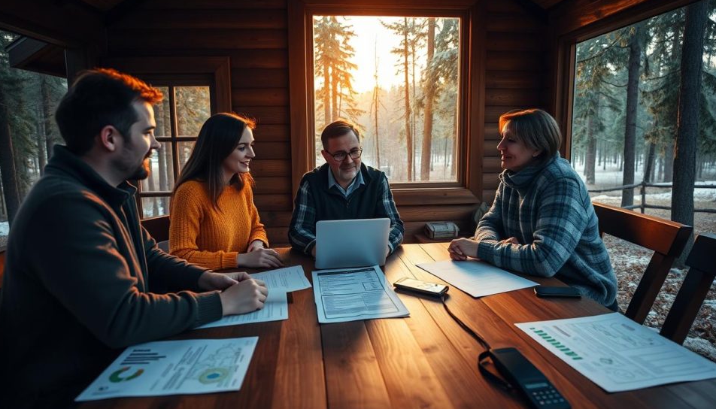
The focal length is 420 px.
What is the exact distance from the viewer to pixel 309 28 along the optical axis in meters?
3.32

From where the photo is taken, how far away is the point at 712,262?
1.15 meters

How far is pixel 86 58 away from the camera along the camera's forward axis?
304cm

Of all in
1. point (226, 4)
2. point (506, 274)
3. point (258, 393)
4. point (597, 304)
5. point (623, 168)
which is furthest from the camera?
point (623, 168)

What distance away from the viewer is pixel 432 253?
1841mm

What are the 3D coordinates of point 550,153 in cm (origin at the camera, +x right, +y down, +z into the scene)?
(82, -22, 177)

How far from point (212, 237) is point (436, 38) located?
2.60m

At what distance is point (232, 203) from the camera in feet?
6.71

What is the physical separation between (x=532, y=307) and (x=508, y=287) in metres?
0.17

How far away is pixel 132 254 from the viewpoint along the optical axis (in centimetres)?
116

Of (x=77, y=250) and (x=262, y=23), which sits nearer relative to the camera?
(x=77, y=250)

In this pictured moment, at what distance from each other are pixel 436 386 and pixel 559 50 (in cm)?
324

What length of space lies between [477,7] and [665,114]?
3.51 meters

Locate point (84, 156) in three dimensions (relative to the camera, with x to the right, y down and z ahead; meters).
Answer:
(-0.71, -0.12, 1.09)

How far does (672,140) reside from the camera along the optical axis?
17.7 ft

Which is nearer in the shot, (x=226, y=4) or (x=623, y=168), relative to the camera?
(x=226, y=4)

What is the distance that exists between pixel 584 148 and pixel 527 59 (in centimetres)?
428

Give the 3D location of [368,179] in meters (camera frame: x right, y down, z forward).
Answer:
(0.06, -0.14, 2.28)

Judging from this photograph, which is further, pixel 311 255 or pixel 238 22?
pixel 238 22

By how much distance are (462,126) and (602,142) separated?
5056 millimetres

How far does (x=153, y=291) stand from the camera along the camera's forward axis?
58.1 inches

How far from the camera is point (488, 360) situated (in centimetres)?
92

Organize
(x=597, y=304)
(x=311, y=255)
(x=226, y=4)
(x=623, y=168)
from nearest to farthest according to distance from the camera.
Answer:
1. (x=597, y=304)
2. (x=311, y=255)
3. (x=226, y=4)
4. (x=623, y=168)
